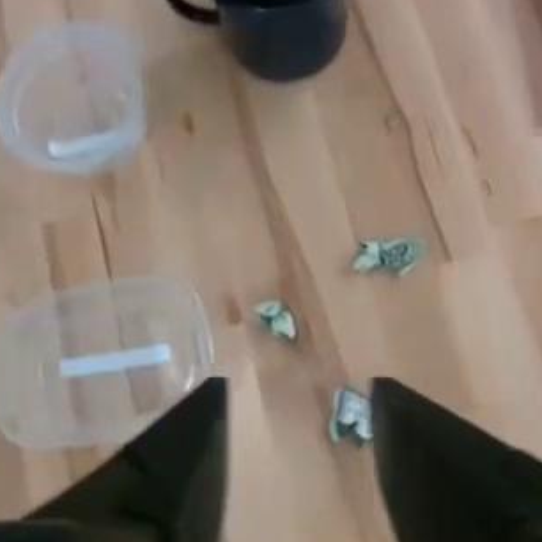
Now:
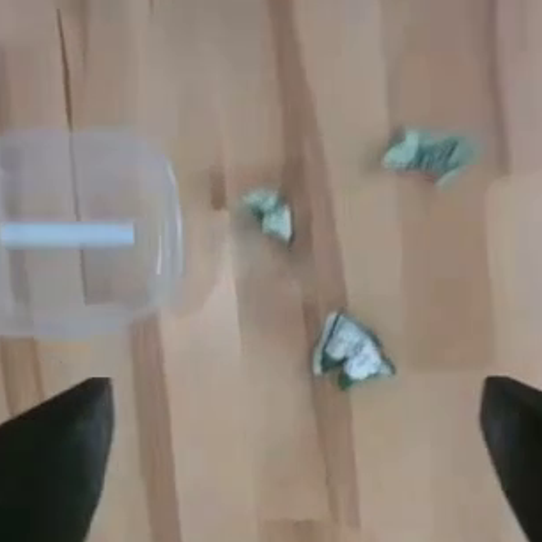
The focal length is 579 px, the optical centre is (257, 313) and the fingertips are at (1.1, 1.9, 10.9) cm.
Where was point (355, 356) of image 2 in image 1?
[362, 419]
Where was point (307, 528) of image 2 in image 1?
out of view
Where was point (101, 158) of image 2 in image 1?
[138, 299]
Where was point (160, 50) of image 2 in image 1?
[174, 212]
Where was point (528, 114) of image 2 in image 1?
[455, 216]
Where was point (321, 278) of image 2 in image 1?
[324, 363]
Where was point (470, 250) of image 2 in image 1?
[435, 322]
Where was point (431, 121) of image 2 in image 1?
[384, 232]
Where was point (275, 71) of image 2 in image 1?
[263, 214]
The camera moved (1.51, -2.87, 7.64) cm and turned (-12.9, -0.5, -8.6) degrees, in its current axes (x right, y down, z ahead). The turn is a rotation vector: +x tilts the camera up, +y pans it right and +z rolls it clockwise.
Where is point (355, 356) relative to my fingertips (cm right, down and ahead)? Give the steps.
In image 1: (362, 419)
Lens distortion: small
Without the rotation = (362, 419) rotated by (12.9, 0.5, 8.6) degrees = (358, 303)
Parallax in y = 303 - 356 = -53 px
Pixels from centre = 303 - 313 = -10 px
Depth = (focal length × move down - pixels from centre × move ahead) / parallax = (579 × (-2.87) - (-10) × 7.64) / (-53) = (-1661.73 - (-76.4)) / (-53) = -1585.33 / (-53) = 29.9 cm
Right of the camera = (x - centre x) × depth / focal length = (355 - 257) × 29.9 / 579 = 5.1 cm
Down from the camera = (y - centre y) × depth / focal length = (356 - 313) × 29.9 / 579 = 2.2 cm
From the fingertips = (right, down, depth) - fingertips = (5.1, 2.2, 29.9) - (1.1, 1.9, 10.9) = (4.0, 0.3, 19.0) cm
Would the fingertips close on that exact spot? no
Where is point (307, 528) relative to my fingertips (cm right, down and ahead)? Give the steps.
In image 1: out of view, so can't triangulate
Depth ≈ 31.4 cm
Right of the camera = (x - centre x) × depth / focal length = (307 - 257) × 31.4 / 579 = 2.7 cm
Down from the camera = (y - centre y) × depth / focal length = (528 - 313) × 31.4 / 579 = 11.7 cm
From the fingertips = (right, down, depth) - fingertips = (2.7, 11.7, 31.4) - (1.1, 1.9, 10.9) = (1.6, 9.8, 20.5) cm
Would the fingertips close on that exact spot? no
